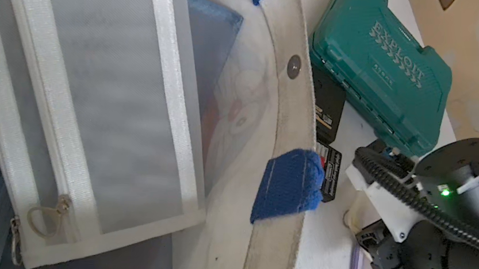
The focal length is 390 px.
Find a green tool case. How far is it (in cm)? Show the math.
Pixel: (391, 74)
Edges: (329, 4), (439, 130)
Size in pixels = sqrt((439 - 329)^2 + (130 - 4)^2) = 167 px
Actual size: about 24.2 cm
Depth = focal length * actual size / size in pixels = 390 * 24.2 / 167 = 56.5 cm
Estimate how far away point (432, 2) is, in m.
0.78
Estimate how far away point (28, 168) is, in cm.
20.4
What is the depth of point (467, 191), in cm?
28.4
